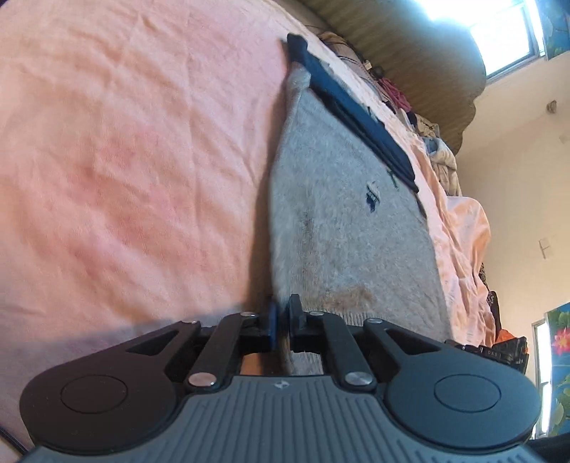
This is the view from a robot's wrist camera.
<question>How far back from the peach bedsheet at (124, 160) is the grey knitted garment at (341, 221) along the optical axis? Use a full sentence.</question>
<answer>Along the viewing axis, the grey knitted garment at (341, 221) lies beyond the peach bedsheet at (124, 160) by 13.3 cm.</answer>
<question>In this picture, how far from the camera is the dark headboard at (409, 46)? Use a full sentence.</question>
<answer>In this image, the depth of the dark headboard at (409, 46) is roughly 115.4 cm.</answer>
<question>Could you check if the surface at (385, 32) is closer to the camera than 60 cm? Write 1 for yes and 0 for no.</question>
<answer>0</answer>
